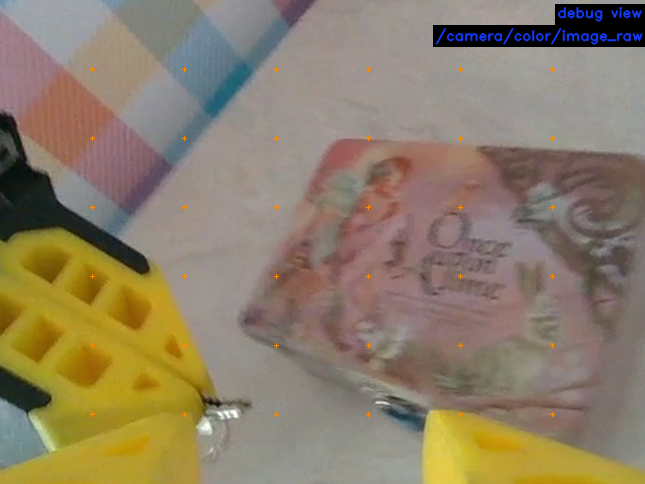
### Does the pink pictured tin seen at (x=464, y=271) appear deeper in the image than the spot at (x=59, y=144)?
nope

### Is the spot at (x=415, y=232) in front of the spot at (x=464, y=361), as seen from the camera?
nope

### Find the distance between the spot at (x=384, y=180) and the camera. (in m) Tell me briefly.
Estimated at 0.463m.

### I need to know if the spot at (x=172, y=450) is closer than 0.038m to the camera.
nope

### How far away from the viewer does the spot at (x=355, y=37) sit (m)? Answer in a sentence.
The depth is 0.721m.

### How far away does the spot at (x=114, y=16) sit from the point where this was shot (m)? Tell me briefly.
0.710m.

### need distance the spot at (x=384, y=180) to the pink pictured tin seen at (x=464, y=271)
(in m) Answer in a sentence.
They're about 0.105m apart.

